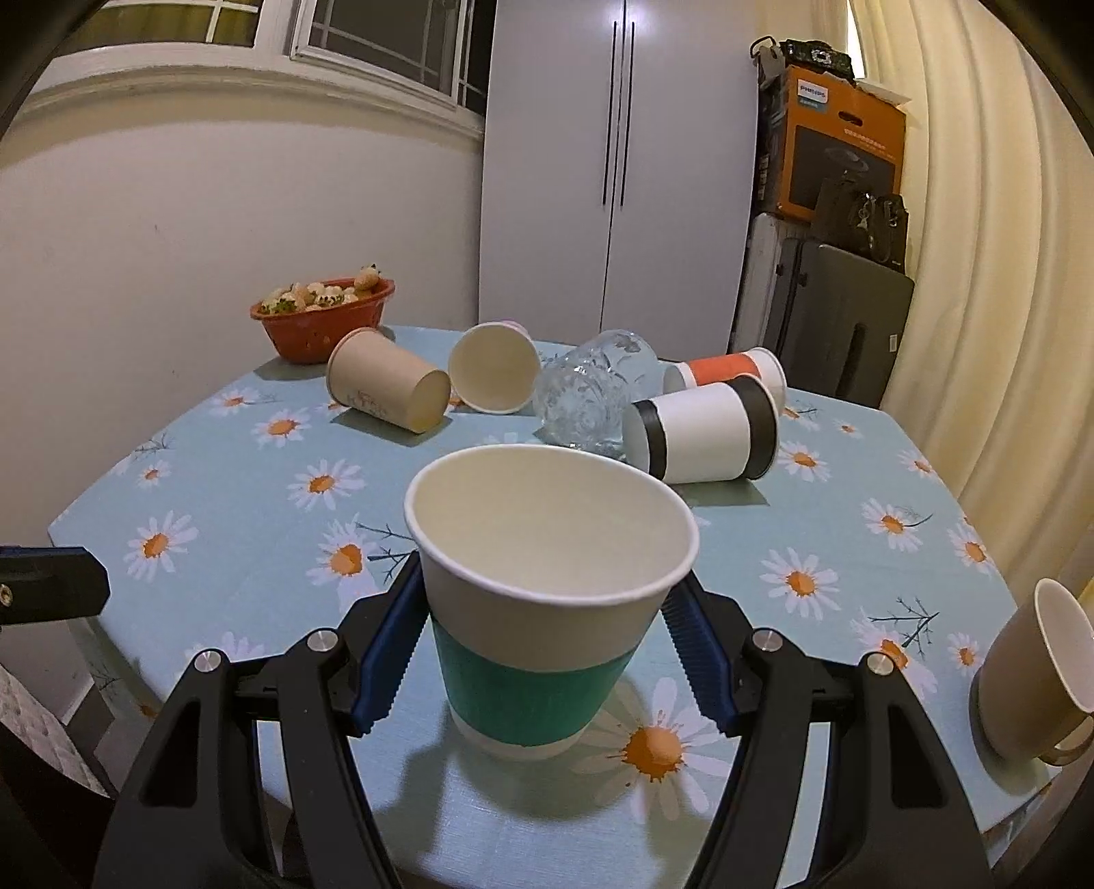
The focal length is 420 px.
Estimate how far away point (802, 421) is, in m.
0.377
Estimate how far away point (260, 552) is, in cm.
19.7
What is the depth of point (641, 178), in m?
1.236
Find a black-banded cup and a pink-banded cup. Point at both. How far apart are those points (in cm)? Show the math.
Black-banded cup: at (705, 430), depth ≈ 24.3 cm
Pink-banded cup: at (493, 366), depth ≈ 33.0 cm
Offset in the image plane ≈ 15.0 cm
Depth offset = 33.0 − 24.3 = 8.7 cm
Total distance = √(offset in the image plane² + depth offset²) = √(15.0² + 8.7²) = 17.3 cm
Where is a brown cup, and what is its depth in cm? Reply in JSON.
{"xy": [386, 390], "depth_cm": 29.0}
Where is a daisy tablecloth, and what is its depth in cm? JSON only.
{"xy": [820, 534], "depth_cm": 23.5}
